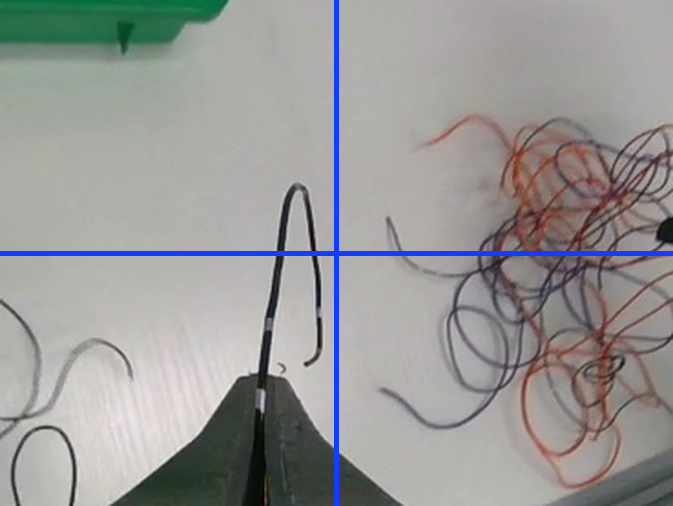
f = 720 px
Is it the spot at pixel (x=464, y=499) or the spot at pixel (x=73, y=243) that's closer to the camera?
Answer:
the spot at pixel (x=73, y=243)
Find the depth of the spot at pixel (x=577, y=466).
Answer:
48.9cm
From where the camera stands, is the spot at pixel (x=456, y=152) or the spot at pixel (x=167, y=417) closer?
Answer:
the spot at pixel (x=167, y=417)
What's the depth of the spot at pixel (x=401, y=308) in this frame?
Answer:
45.2cm
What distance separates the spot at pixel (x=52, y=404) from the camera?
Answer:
34.3cm
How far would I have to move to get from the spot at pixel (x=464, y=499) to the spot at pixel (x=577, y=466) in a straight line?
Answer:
9.5cm
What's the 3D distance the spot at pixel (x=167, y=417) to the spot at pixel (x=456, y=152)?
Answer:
26.7cm
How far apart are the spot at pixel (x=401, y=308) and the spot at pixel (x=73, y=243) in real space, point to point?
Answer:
20.2cm
